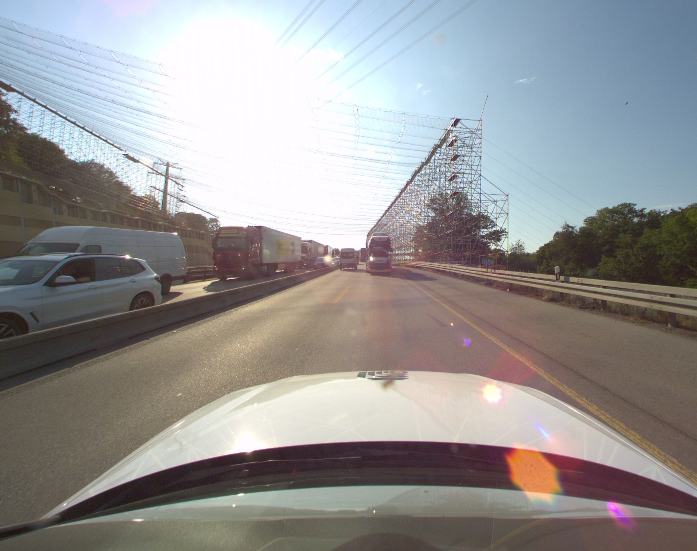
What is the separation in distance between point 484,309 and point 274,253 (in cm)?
2147

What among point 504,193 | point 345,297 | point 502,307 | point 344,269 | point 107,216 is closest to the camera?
point 502,307

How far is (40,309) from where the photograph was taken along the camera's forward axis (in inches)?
226

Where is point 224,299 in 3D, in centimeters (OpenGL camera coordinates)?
(-391, -71, -1041)

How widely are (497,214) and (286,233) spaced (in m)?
23.5

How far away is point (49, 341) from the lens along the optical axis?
5.14 meters

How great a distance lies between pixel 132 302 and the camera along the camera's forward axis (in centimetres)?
772

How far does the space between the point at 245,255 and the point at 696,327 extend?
21.5 m

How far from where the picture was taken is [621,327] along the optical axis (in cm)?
624

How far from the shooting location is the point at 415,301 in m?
11.1

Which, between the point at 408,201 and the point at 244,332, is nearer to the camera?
the point at 244,332

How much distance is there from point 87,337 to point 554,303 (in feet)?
39.0

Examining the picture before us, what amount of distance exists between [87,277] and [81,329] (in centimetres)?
138

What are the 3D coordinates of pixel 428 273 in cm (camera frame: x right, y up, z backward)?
(759, 16, -2823)

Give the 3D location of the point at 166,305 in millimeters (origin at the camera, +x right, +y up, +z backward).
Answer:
(-4141, -660, -7663)

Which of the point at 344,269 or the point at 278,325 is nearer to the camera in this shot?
the point at 278,325

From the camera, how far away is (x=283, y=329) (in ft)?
22.9

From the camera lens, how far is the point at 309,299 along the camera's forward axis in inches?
467

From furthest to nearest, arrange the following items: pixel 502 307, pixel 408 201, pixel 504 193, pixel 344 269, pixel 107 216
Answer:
pixel 107 216 → pixel 408 201 → pixel 344 269 → pixel 504 193 → pixel 502 307

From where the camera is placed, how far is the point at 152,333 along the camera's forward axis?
23.2 ft

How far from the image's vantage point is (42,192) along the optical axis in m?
55.7

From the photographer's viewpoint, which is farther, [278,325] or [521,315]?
[521,315]

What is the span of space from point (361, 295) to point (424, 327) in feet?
20.5
